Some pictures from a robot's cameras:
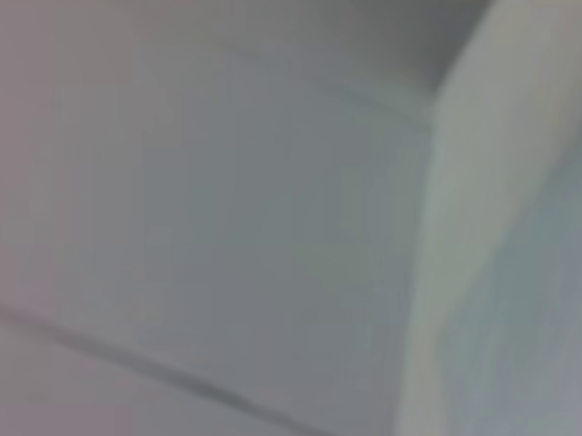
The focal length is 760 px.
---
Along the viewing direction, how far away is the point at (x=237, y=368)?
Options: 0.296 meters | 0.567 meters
0.567 meters

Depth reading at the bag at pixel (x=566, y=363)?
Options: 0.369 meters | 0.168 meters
0.369 meters

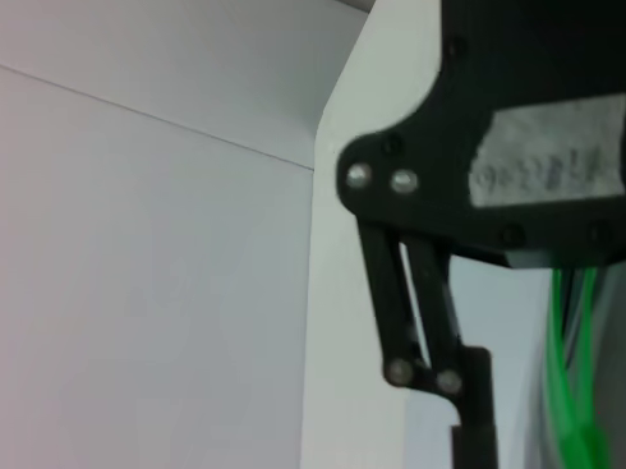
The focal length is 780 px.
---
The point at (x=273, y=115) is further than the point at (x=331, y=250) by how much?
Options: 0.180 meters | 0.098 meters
0.180 meters

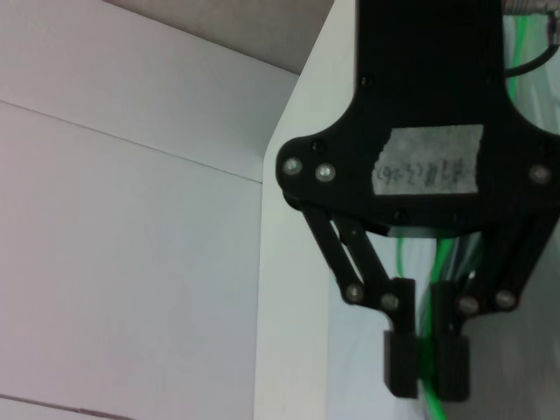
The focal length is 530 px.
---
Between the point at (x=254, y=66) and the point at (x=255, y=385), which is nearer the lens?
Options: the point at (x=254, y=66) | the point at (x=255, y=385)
the point at (x=255, y=385)

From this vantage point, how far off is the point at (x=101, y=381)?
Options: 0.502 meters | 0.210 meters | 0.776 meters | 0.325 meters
0.502 meters

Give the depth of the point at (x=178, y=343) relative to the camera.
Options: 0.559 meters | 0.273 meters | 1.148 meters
0.559 meters

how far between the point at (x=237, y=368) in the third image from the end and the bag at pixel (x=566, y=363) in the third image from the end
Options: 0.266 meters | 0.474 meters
0.266 meters

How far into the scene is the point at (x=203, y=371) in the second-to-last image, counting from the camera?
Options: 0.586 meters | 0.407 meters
0.586 meters

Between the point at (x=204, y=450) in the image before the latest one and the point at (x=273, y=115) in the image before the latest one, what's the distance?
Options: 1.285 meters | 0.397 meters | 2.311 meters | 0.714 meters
0.397 meters

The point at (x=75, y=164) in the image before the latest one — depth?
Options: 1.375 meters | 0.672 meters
0.672 meters

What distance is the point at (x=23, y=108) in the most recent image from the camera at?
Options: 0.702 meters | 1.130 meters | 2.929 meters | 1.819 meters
0.702 meters

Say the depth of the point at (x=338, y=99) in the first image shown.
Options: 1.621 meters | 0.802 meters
0.802 meters

